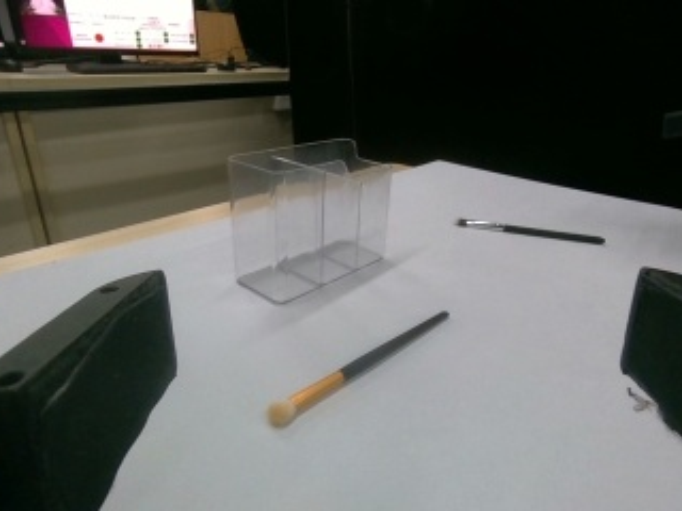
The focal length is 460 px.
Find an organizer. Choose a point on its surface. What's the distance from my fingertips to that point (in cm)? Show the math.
Where the fingertips would meet: pixel (391, 286), depth ≈ 11.4 cm
Organizer: pixel (310, 192), depth ≈ 32.8 cm
Ahead = object depth - fingertip depth = 32.8 - 11.4 = 21.4 cm
Right of the fingertips ≈ -4.0 cm
Down from the fingertips ≈ -5.2 cm
Total distance = √(ahead² + right² + down²) = √(21.4² + (-4.0)² + (-5.2)²) = 22.4 cm
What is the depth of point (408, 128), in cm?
147.2
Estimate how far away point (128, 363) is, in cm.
7.5
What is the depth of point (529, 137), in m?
1.20
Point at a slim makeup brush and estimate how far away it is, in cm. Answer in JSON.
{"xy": [284, 409], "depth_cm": 23.7}
